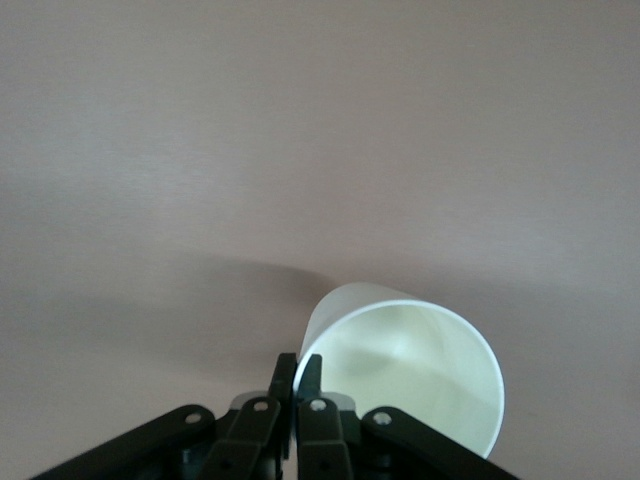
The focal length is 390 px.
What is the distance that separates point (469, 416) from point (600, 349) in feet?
0.61

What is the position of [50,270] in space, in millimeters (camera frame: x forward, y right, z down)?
(241, -171, 16)

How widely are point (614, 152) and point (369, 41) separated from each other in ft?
0.62

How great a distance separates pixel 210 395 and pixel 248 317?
5.7 cm

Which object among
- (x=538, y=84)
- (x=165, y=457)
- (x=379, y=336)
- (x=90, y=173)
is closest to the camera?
(x=165, y=457)

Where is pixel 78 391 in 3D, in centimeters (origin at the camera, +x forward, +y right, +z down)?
(24.5, -15.6, 9.4)

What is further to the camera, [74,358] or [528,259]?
[528,259]

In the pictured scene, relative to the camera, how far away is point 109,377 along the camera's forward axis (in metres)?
0.25

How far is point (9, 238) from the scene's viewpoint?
9.37 inches

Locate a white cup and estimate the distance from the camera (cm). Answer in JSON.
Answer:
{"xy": [405, 375], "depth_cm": 19.7}

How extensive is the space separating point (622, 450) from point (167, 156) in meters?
0.38

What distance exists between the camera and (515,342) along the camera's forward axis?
0.890 feet

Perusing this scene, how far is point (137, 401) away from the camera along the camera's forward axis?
0.816 feet

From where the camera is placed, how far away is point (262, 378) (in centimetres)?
25.6

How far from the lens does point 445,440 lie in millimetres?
103

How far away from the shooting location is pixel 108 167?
242 millimetres

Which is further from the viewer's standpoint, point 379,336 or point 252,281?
point 252,281

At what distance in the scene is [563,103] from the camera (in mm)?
268
